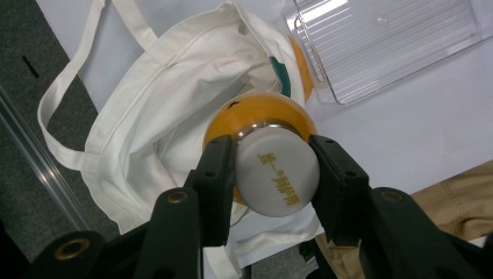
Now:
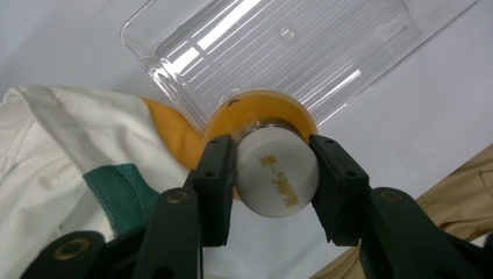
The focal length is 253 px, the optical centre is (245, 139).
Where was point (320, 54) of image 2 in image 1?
[401, 40]
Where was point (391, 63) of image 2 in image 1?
[454, 60]
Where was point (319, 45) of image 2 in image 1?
[402, 34]
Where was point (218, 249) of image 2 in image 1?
hidden
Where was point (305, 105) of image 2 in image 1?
[381, 76]
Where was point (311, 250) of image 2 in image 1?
hidden
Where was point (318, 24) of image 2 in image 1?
[405, 19]
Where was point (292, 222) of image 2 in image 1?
hidden
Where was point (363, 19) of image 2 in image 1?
[440, 22]
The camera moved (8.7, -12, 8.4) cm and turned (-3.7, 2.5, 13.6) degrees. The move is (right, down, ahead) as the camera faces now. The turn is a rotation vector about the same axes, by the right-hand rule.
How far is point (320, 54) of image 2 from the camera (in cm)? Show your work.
In image 1: (401, 40)
Lens distortion: small
With the camera's turn undone = (401, 40) rotated by (3.7, -2.5, -13.6) degrees = (361, -10)
Shift in y = -10 - 54 = -64 px
Pixels from centre = -10 - 139 = -149 px
Depth = (focal length * move down - pixels from centre * move ahead) / shift = (253 * (-12) - (-149) * 8.4) / (-64) = (-3036 - (-1251.6)) / (-64) = -1784.4 / (-64) = 27.9 cm
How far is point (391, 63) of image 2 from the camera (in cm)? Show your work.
In image 1: (454, 60)
Lens distortion: small
With the camera's turn undone = (454, 60) rotated by (3.7, -2.5, -13.6) degrees = (416, -1)
Shift in y = -1 - 63 = -64 px
Pixels from centre = -1 - 139 = -140 px
Depth = (focal length * move down - pixels from centre * move ahead) / shift = (253 * (-12) - (-140) * 8.4) / (-64) = (-3036 - (-1176)) / (-64) = -1860 / (-64) = 29.1 cm
